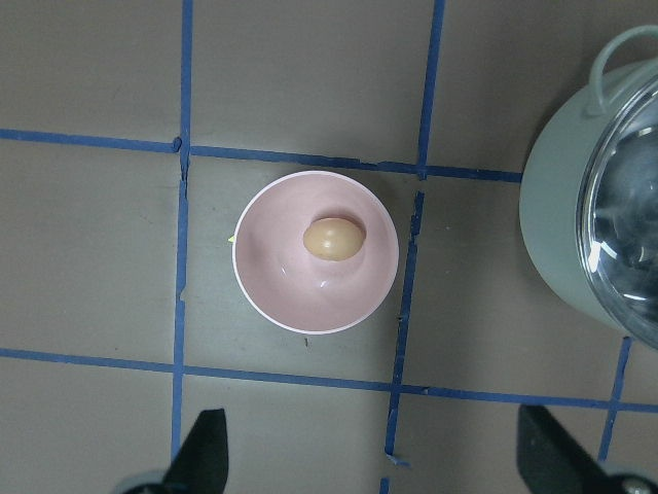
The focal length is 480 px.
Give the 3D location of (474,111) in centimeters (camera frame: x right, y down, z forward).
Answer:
(13.7, -13.0, 46.2)

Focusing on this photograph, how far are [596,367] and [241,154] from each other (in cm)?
43.8

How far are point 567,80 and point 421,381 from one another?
0.337m

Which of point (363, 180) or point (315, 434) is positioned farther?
point (315, 434)

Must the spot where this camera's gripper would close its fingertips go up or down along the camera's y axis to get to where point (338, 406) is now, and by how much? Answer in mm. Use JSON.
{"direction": "down", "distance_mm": 118}

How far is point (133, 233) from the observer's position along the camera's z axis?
1.614ft

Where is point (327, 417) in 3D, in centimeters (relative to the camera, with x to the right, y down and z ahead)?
(-0.7, 19.0, 52.9)

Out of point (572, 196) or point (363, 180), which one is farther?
point (363, 180)

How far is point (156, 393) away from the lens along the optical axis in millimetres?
527

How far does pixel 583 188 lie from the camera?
353mm

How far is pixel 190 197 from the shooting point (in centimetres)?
48.4

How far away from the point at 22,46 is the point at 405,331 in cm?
47.6

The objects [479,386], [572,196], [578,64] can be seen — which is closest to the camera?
[572,196]

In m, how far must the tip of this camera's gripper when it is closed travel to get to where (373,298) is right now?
0.278

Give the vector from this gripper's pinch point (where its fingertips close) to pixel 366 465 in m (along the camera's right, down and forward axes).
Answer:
(0.026, 0.191, 0.379)

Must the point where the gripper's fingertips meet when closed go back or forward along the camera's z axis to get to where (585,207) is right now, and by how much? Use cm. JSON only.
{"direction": "forward", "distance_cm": 19.4}

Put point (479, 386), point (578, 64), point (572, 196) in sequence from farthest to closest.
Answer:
1. point (479, 386)
2. point (578, 64)
3. point (572, 196)

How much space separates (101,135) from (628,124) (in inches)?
18.26

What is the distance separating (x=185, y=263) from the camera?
49.8 cm

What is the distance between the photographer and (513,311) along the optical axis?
1.642 feet

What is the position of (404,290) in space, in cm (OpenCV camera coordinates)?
(7.4, 4.7, 49.9)

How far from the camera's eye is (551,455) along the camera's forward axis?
123mm

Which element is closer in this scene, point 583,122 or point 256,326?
point 583,122

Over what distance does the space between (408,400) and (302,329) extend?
173mm

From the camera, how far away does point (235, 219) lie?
1.602 ft

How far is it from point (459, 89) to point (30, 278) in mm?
482

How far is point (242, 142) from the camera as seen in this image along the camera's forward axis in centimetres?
47.2
